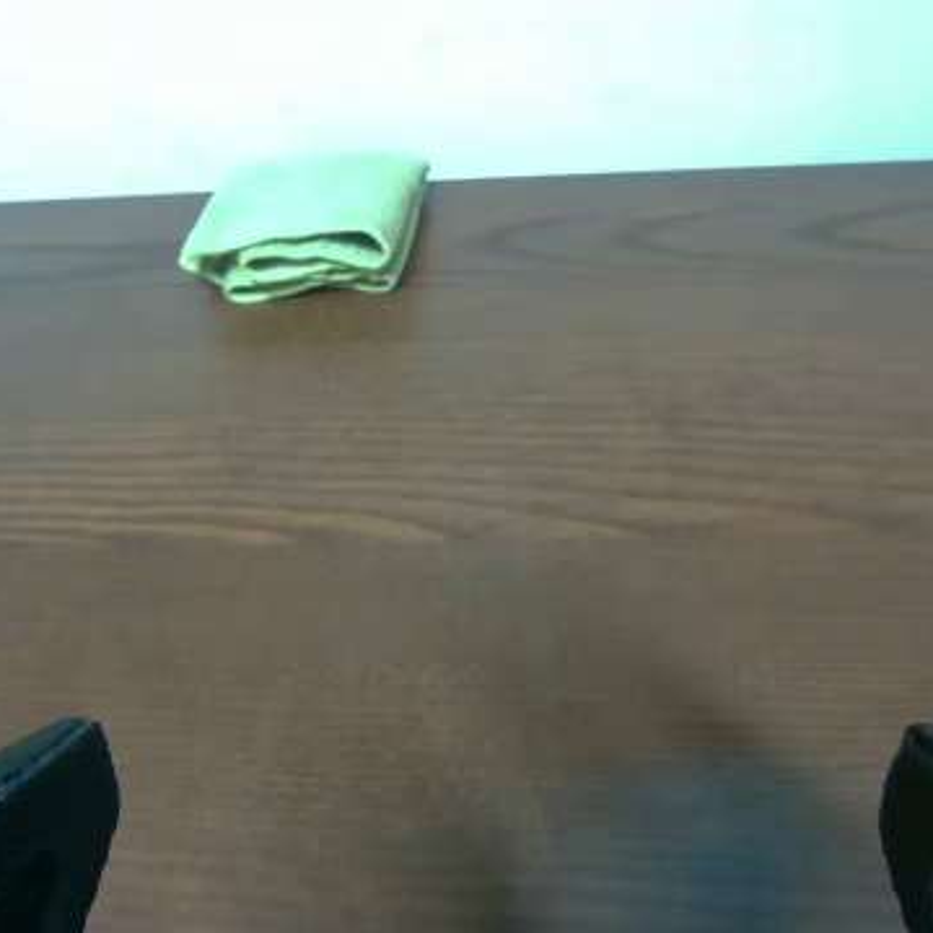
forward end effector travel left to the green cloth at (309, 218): 40.4 cm
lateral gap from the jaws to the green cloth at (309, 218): left: 10.0 cm
